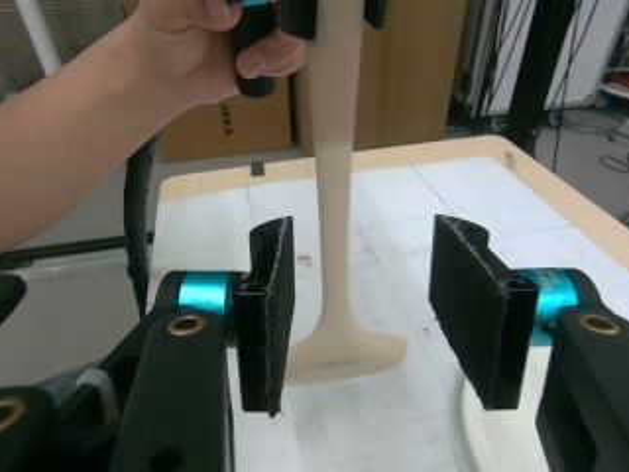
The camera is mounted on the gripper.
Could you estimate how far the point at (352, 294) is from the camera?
0.442 meters
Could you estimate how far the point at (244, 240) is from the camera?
0.521 meters
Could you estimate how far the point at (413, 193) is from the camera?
0.601 meters
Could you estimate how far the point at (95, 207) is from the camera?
1.779 meters
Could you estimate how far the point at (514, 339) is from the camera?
0.076 meters
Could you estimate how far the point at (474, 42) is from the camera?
2.205 meters
